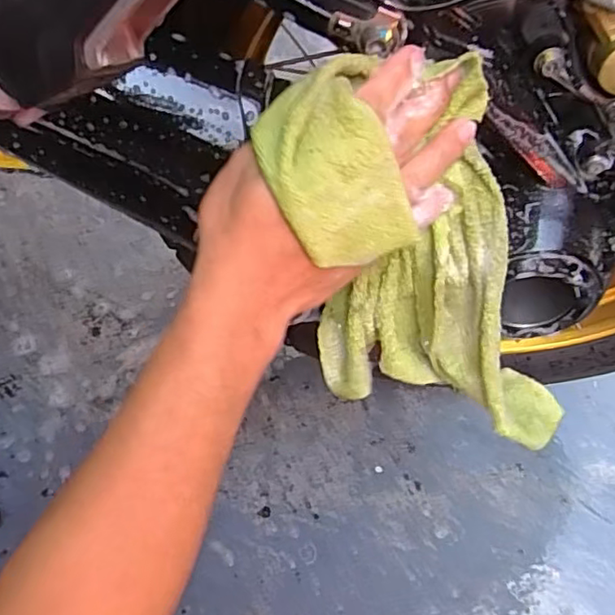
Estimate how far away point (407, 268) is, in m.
0.345
